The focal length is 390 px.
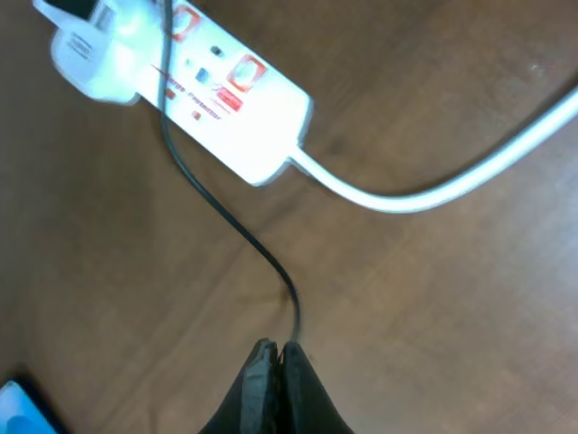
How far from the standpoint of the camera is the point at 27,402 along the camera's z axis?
347 mm

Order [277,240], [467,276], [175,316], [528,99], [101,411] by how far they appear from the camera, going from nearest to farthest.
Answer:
[528,99]
[467,276]
[277,240]
[175,316]
[101,411]

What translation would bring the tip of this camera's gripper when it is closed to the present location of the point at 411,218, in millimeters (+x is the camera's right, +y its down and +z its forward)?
(80, -33, 158)

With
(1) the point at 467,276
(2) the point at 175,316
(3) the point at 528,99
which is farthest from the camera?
(2) the point at 175,316

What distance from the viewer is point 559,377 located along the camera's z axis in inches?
9.64

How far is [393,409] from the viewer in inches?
10.79

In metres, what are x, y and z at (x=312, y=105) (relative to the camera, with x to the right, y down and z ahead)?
(0.015, -0.073, 0.257)

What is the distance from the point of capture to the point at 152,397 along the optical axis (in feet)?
1.061

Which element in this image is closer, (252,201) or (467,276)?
(467,276)

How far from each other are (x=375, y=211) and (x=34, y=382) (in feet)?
1.132

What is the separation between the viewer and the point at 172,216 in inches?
11.58

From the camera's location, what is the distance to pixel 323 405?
0.204 feet

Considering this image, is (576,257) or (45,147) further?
(45,147)

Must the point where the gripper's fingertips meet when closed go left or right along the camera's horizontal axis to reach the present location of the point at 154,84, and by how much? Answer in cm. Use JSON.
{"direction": "left", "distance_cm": 8.6}

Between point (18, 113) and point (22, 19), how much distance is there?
73mm

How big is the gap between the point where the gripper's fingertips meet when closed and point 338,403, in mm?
217

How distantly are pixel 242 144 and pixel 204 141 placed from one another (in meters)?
0.027

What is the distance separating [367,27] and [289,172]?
0.340 feet

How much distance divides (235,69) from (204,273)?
0.483 feet

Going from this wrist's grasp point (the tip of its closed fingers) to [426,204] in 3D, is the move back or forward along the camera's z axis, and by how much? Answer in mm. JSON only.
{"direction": "forward", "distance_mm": 147}

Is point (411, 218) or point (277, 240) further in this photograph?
point (277, 240)

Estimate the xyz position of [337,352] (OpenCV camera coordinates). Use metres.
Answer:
(0.035, 0.096, 0.278)

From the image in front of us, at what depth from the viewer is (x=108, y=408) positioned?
0.336 metres

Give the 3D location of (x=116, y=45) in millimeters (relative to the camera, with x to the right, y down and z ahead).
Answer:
(-101, -100, 224)

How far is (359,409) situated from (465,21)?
0.263m

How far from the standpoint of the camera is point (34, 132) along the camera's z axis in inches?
12.38

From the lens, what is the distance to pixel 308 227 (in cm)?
27.0
